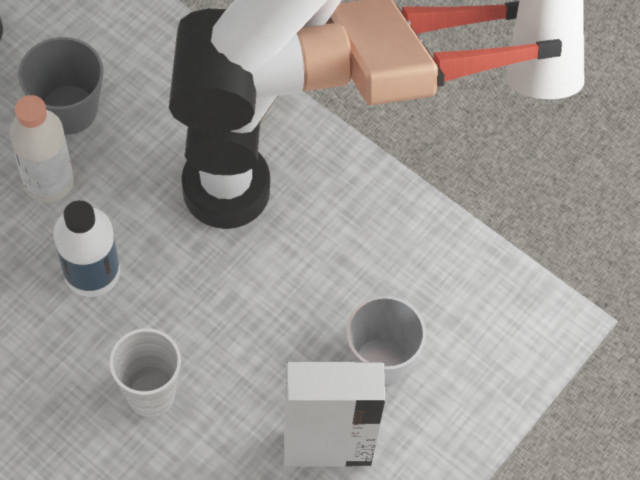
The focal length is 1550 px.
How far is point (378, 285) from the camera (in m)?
1.631
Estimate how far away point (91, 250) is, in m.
1.528
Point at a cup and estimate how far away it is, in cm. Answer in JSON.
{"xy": [146, 370], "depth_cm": 156.5}
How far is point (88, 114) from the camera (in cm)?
166.9
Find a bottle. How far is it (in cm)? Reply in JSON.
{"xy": [86, 249], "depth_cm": 152.6}
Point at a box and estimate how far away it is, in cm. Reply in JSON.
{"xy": [332, 413], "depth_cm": 140.3}
